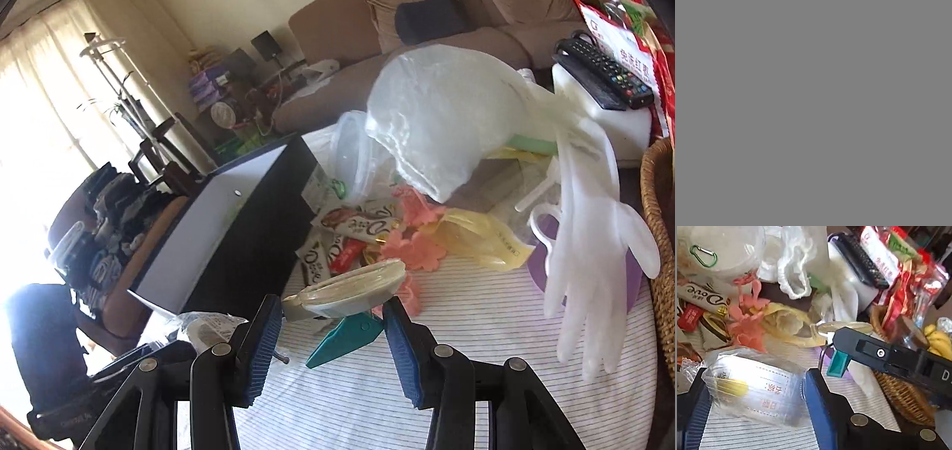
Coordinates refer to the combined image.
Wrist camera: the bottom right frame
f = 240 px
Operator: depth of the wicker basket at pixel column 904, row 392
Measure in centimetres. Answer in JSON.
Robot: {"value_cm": 40.7}
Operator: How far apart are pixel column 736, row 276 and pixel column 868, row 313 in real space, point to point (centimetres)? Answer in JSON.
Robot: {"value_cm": 39.7}
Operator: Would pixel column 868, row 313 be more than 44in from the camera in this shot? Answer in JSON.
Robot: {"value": false}
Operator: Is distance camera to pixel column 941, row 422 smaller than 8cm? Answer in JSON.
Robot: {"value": false}
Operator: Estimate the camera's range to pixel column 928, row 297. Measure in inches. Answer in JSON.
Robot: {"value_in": 22.8}
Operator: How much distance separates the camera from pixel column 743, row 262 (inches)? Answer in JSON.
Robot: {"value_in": 10.8}
